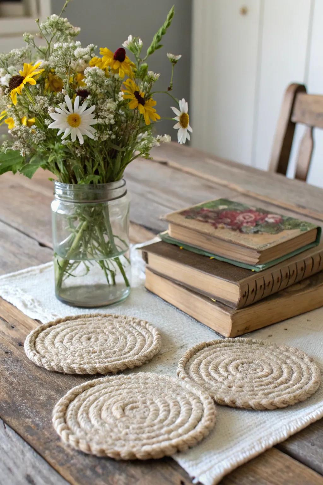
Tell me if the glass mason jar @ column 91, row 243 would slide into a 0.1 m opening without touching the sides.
yes

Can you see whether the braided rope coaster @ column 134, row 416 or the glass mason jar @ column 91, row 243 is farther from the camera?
I think the glass mason jar.

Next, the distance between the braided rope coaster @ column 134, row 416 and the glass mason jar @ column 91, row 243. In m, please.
It comes to 0.200 m.

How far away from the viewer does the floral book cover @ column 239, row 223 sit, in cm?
About 80.1 cm.

